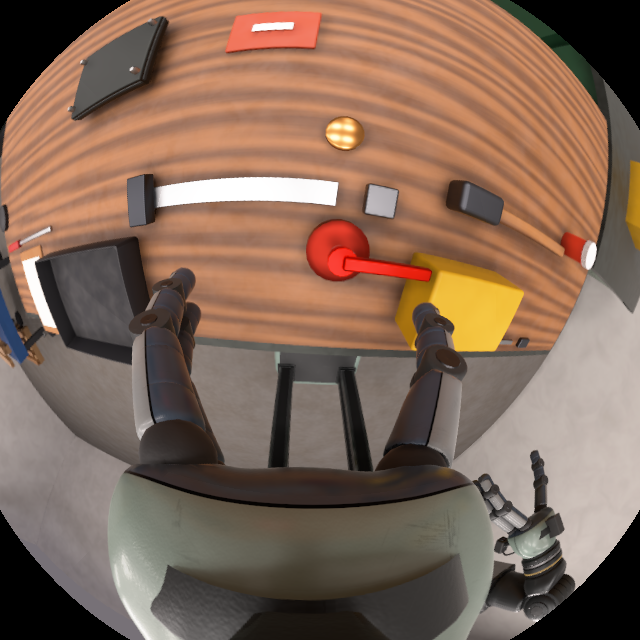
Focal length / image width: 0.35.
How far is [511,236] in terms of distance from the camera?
0.298 m

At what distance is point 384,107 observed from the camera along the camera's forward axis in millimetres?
201

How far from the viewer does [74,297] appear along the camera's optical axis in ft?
1.033

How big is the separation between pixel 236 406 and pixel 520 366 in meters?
3.144

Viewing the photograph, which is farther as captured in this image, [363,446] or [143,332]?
[363,446]

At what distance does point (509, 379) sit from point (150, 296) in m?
3.166

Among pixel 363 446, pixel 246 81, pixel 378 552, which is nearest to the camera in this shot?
pixel 378 552

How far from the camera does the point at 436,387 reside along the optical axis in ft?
0.219

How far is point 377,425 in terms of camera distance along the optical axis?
2140 mm

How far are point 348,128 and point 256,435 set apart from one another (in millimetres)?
2596

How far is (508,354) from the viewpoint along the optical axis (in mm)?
471

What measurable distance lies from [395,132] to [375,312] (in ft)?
0.964

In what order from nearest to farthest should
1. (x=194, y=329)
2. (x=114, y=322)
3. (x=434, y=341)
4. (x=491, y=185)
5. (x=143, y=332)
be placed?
1. (x=143, y=332)
2. (x=434, y=341)
3. (x=194, y=329)
4. (x=491, y=185)
5. (x=114, y=322)

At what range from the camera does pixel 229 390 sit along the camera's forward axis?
5.738ft

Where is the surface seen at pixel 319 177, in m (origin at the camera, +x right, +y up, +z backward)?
(-0.001, 0.192, -0.261)

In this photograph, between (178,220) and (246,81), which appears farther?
(178,220)

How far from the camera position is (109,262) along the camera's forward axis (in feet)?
0.947

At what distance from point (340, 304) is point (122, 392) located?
9.694 ft

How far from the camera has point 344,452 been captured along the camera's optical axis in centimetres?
248.7

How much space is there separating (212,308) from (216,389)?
5.488 ft

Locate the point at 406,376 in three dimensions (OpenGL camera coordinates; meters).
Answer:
(0.719, -0.469, -1.730)

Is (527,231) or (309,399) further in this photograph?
(309,399)

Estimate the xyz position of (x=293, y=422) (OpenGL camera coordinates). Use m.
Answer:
(-0.259, -1.003, -2.029)
